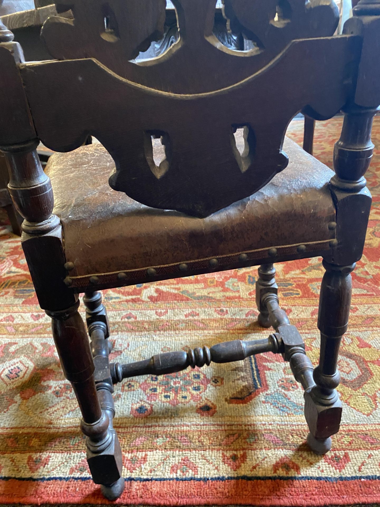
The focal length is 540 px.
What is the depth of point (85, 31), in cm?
59.4
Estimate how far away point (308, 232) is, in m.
0.755
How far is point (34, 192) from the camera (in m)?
0.664
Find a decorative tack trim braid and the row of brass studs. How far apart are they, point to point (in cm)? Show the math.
Decorative tack trim braid: at (200, 264), depth ~ 75.1 cm
Row of brass studs: at (185, 266), depth ~ 74.6 cm
Difference across the image ~ 2.1 cm
Depth difference = 75.1 - 74.6 = 0.5 cm
Distance = sqrt(difference across the image**2 + depth difference**2) = sqrt(2.1**2 + 0.5**2) = 2.2 cm
